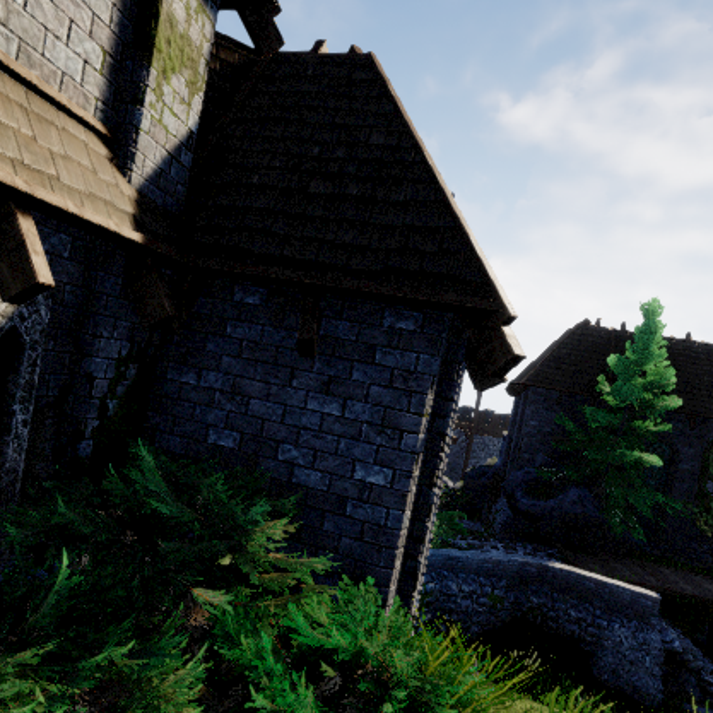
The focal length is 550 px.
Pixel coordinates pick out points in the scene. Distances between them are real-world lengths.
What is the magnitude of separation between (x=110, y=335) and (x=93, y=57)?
225cm

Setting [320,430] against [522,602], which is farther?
[522,602]

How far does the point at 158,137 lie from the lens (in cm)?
496

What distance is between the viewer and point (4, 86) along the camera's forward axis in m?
3.45

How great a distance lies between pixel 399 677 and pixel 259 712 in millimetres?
1055

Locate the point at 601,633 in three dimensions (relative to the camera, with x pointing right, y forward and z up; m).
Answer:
(6.62, 15.36, -7.65)

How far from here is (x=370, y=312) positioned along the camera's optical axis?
5.32m

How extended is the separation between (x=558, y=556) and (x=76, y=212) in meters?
20.1

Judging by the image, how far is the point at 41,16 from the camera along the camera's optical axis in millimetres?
3773

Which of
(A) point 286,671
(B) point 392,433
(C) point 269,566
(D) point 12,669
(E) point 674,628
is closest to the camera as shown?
(D) point 12,669

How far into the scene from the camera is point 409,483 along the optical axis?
5.19 metres

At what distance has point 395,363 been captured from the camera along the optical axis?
525 cm

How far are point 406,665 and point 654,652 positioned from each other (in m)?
15.1

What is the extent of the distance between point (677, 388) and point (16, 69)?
2605 centimetres

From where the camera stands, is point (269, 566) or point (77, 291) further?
point (77, 291)

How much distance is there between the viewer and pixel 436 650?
4082 millimetres

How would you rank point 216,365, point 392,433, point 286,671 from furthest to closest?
point 216,365
point 392,433
point 286,671

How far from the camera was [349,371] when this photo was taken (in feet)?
17.5

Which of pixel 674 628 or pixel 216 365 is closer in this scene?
pixel 216 365

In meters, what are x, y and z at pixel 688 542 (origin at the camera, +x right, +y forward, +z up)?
(13.47, 23.46, -7.73)

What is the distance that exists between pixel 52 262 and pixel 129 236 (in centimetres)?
67

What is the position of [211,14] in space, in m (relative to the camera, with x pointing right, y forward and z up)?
(-1.47, 5.48, 3.39)

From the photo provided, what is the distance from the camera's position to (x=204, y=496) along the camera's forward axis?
13.7 feet
